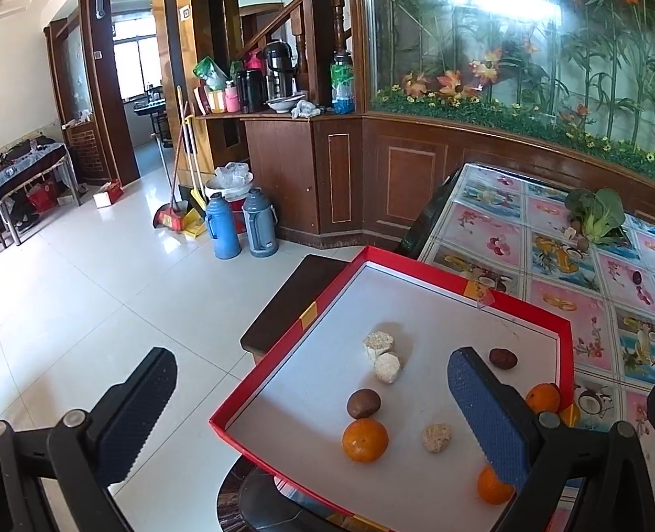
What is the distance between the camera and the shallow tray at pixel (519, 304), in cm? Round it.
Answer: 30 cm
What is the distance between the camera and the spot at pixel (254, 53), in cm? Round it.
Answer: 155 cm
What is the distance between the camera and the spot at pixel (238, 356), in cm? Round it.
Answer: 121 cm
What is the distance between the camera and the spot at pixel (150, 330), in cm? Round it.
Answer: 131 cm
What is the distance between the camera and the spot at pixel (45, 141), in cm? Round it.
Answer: 261 cm
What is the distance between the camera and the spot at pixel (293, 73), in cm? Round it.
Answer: 155 cm
